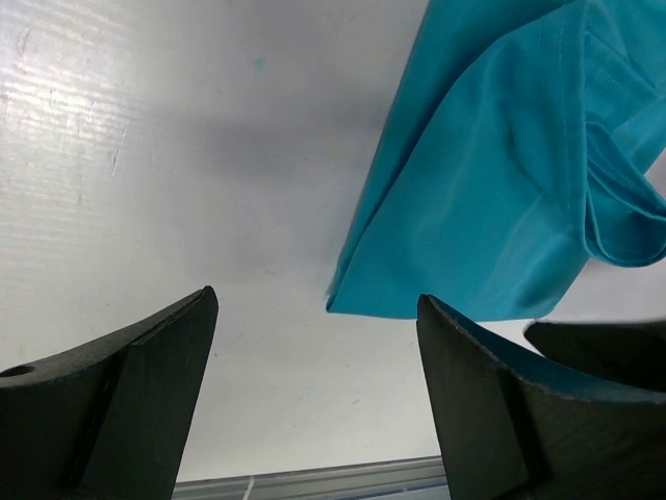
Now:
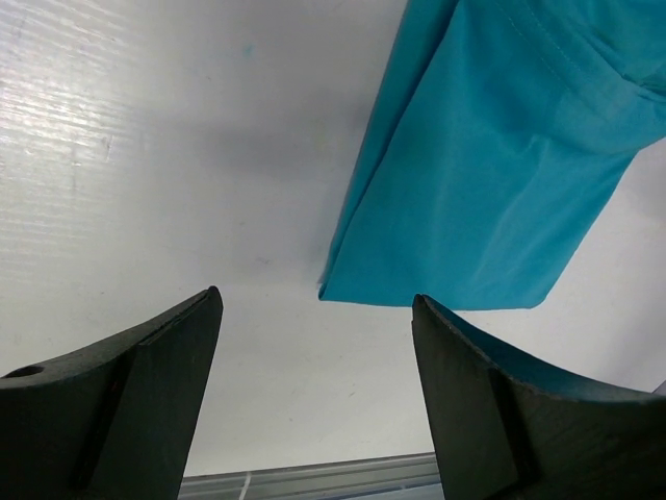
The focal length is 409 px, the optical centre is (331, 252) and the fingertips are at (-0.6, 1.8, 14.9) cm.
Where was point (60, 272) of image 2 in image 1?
[66, 285]
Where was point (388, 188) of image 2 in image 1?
[402, 200]
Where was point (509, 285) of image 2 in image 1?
[517, 297]
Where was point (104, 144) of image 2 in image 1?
[110, 158]
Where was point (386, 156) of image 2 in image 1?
[407, 165]
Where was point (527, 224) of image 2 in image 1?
[537, 237]
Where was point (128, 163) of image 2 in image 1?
[135, 176]
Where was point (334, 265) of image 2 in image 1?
[343, 277]
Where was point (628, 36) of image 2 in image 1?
[651, 52]
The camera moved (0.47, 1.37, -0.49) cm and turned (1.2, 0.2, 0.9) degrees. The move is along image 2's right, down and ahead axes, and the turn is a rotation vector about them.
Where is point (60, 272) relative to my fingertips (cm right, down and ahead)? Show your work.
Match in image 1: (66, 285)
Lens distortion: small
Corrected for the turn = (66, 285) rotated by (-1.2, -0.2, -0.9) degrees = (64, 298)
Disparity in y = 298 - 272 = 26 px
Pixels from centre = 298 - 252 = 46 px
Depth = (focal length * move down - pixels from centre * move ahead) / disparity = (409 * 1.37 - 46 * (-0.49)) / 26 = (560.33 - (-22.54)) / 26 = 582.87 / 26 = 22.4 cm
Right of the camera: about -15.0 cm
Down from the camera: about 1.1 cm
From the fingertips = (right, down, depth) - fingertips = (-15.0, 1.1, 22.4) - (-0.6, 1.8, 14.9) = (-14.4, -0.7, 7.5) cm
Is that point where the fingertips would close? no
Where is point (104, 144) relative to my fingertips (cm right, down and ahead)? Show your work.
Match in image 1: (110, 158)
Lens distortion: small
Corrected for the turn = (110, 158) rotated by (-1.2, -0.2, -0.9) degrees = (108, 170)
Disparity in y = 170 - 144 = 26 px
Pixels from centre = 170 - 252 = -82 px
Depth = (focal length * move down - pixels from centre * move ahead) / disparity = (409 * 1.37 - (-82) * (-0.49)) / 26 = (560.33 - 40.18) / 26 = 520.15 / 26 = 20.0 cm
Right of the camera: about -11.2 cm
Down from the camera: about -5.4 cm
From the fingertips = (right, down, depth) - fingertips = (-11.2, -5.4, 20.0) - (-0.6, 1.8, 14.9) = (-10.6, -7.2, 5.1) cm
Is that point where the fingertips would close? no
